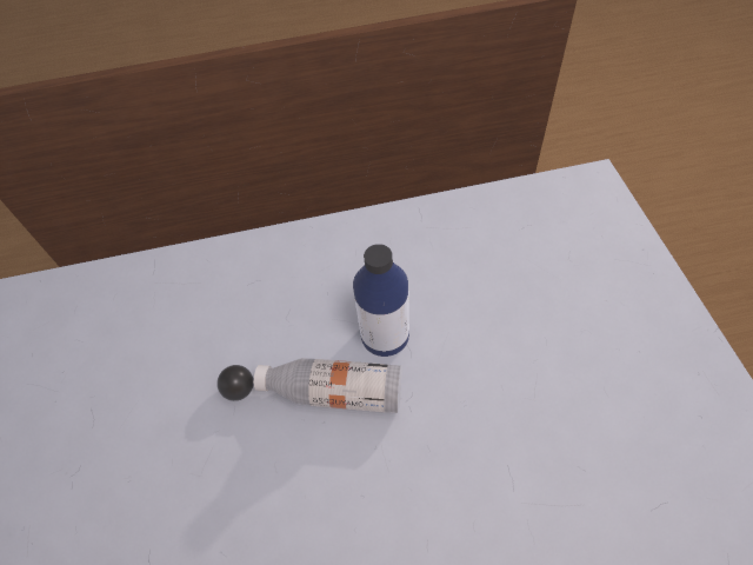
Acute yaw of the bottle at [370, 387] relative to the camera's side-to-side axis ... 7°
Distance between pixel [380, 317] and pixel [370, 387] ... 8 cm
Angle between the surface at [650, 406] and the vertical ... 90°
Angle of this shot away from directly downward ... 35°
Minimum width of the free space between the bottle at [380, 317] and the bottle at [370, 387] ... 3 cm
